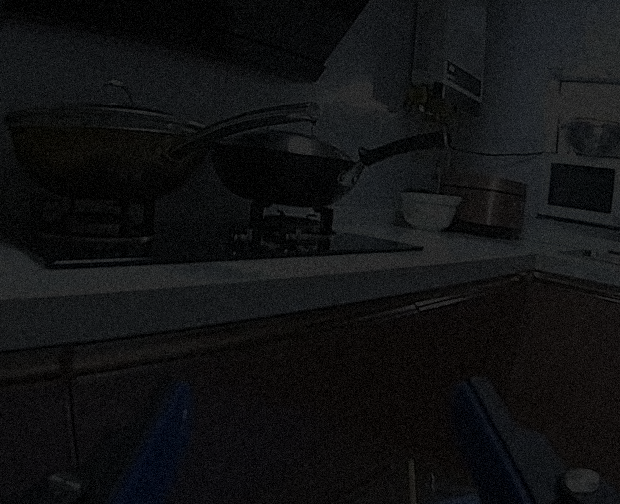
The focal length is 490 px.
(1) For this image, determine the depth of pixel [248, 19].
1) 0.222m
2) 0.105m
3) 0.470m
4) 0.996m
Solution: 4
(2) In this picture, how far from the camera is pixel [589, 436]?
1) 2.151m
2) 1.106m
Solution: 2
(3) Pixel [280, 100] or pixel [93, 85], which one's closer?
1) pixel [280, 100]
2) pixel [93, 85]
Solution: 2
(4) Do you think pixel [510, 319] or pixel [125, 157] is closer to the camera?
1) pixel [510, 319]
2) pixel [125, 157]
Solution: 2
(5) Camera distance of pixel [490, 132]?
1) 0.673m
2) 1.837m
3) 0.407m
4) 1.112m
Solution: 2
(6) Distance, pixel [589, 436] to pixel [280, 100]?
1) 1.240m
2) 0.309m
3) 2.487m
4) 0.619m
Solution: 1
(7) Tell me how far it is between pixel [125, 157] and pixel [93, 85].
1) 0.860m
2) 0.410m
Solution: 2
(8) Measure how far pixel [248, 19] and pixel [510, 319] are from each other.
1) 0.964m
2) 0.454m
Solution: 1
